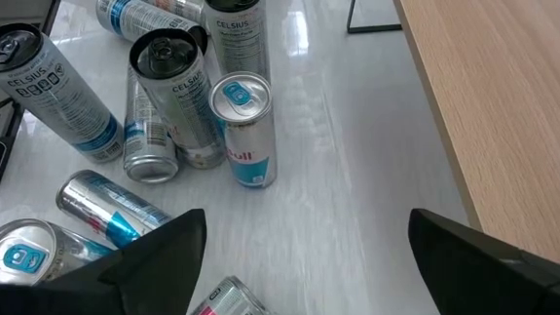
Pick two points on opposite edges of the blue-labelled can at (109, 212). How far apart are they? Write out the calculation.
Real span ≈ 4.8 cm
Edge pixels: (98, 232), (124, 189)
Span in pixels = √((124 − 98)² + (232 − 189)²) = 50 px
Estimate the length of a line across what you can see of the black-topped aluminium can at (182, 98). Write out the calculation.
Real span ≈ 5.0 cm
Edge pixels: (158, 111), (209, 85)
Span in pixels = √((209 − 158)² + (111 − 85)²) = 57 px
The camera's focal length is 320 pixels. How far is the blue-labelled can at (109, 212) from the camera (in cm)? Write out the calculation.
Depth = focal length × real span / span in pixels = 320 × 4.8 / 50 = 30.7 cm
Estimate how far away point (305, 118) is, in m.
0.408
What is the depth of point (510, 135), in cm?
22.0
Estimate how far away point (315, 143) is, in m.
0.391
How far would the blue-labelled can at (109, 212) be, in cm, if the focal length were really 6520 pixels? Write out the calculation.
Depth = focal length × real span / span in pixels = 6520 × 4.8 / 50 = 625.9 cm
